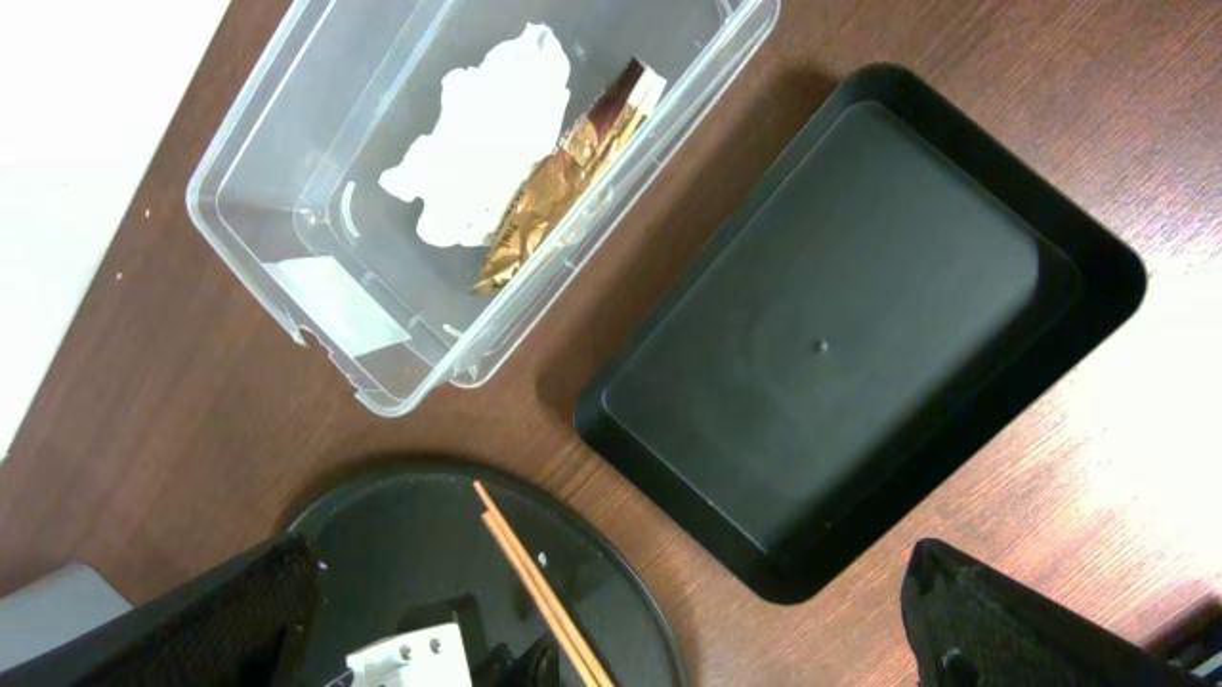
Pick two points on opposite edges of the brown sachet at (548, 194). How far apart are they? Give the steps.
True size ≈ 15.9 cm
Edge pixels: (479, 275), (654, 72)
Size in the image = sqrt((654 - 479)^2 + (275 - 72)^2) = 268 px
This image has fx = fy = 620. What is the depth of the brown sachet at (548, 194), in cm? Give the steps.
Depth = focal length * true size / size in the image = 620 * 15.9 / 268 = 36.8 cm
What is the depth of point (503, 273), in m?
0.389
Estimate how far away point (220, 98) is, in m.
0.462
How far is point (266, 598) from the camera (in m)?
0.082
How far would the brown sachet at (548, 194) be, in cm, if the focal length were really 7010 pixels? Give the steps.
Depth = focal length * true size / size in the image = 7010 * 15.9 / 268 = 415.9 cm
